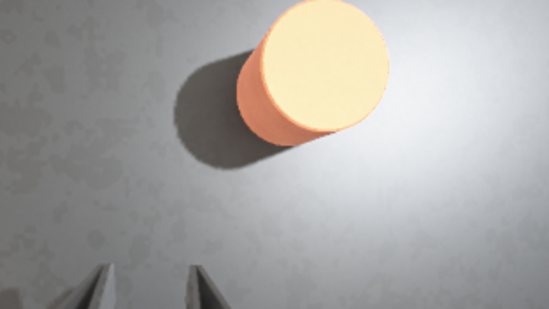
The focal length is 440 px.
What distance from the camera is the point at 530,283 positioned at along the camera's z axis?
9.05 inches

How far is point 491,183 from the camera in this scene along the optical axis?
22.9 centimetres

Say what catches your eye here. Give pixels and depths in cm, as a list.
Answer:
- cylinder (313, 74): 16.2 cm

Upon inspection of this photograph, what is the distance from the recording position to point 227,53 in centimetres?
19.8

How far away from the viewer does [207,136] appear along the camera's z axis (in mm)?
191

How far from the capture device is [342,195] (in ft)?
0.679

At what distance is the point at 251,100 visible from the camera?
176 mm

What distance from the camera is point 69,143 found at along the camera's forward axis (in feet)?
0.569

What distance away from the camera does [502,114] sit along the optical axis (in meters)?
0.234
